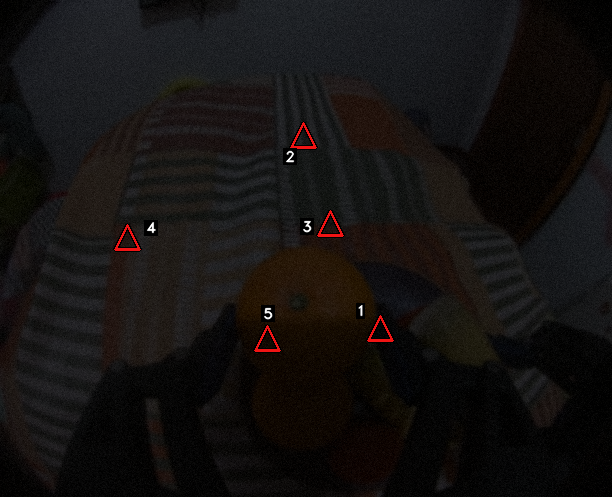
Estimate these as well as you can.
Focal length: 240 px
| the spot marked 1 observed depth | 0.096m. |
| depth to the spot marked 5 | 0.083m. |
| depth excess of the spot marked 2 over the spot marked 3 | 0.061m. |
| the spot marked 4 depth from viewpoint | 0.197m. |
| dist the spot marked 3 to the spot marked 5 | 0.178m. |
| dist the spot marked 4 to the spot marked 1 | 0.250m. |
